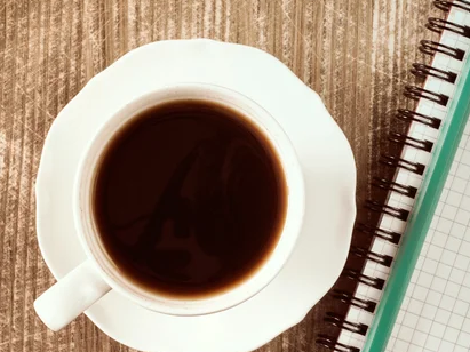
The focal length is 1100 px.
Given 0.6 metres, is the coffee cup handle nearer the camera than that? Yes or no?
yes
Please report the distance between the lens and the white saucer.
about 0.382 metres
Guess how far the black coffee is from the lens.
about 0.382 metres
In this picture, how far from the camera is point [435, 80]?
about 0.404 metres
What depth would a depth sensor at the camera report for point [108, 18]?
about 0.422 metres
Depth to point [109, 31], please.
about 0.421 metres
Estimate, in the real 3D scene, the distance from the black coffee near [189, 199] to point [435, 80].
about 0.100 metres
